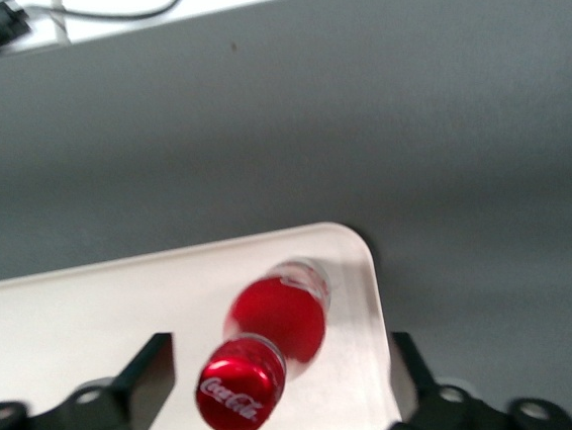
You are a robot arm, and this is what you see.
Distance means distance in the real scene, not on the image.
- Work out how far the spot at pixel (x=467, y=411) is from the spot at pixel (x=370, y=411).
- They're about 23.4 centimeters apart.
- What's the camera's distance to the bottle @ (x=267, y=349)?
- Somewhere near 14.7 centimeters.
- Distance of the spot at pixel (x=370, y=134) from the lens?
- It's about 30.5 centimeters away.
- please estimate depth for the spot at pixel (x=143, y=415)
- It's about 11.7 centimeters away.
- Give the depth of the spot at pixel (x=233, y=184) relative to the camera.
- About 31.5 centimeters from the camera.
